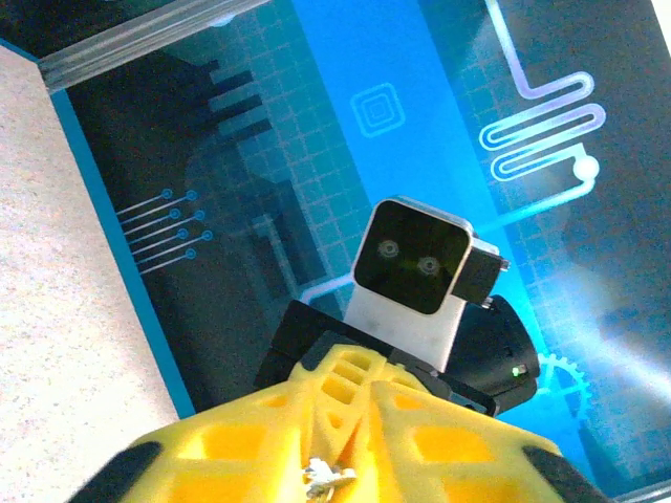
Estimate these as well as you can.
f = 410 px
For the surface at x=404, y=262 versus the surface at x=53, y=56, the deeper object is the surface at x=53, y=56.
From the viewpoint of this photo, the surface at x=114, y=127 is 70 cm away.
The picture puts the surface at x=516, y=43 at a depth of 66 cm.
The surface at x=295, y=80 has a depth from the camera of 68 cm.
In camera coordinates, the surface at x=247, y=148 has a depth of 69 cm.
The range from the camera to the surface at x=554, y=63 is 65 cm.
